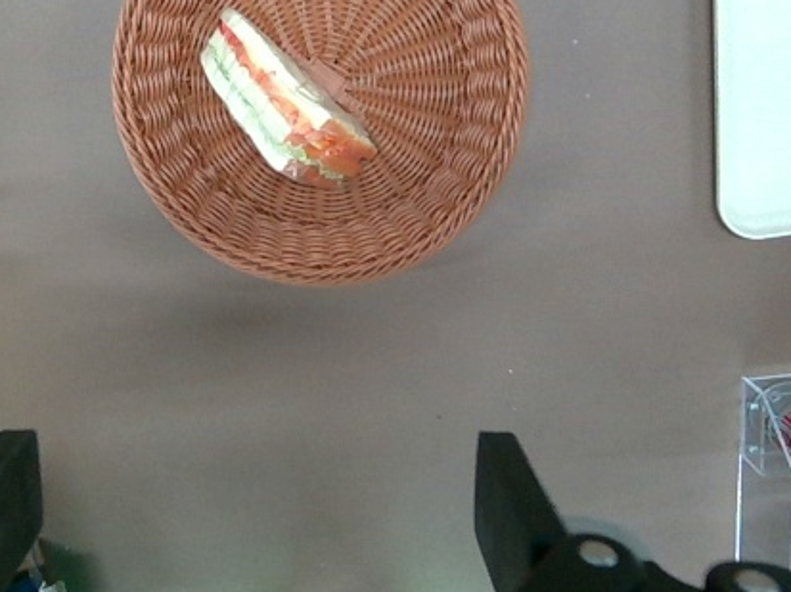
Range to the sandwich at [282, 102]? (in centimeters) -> It's 47.1 centimeters away.
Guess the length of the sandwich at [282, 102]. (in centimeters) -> 14.4 centimeters end to end.
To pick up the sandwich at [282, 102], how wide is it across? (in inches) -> I'd say 2.3 inches.
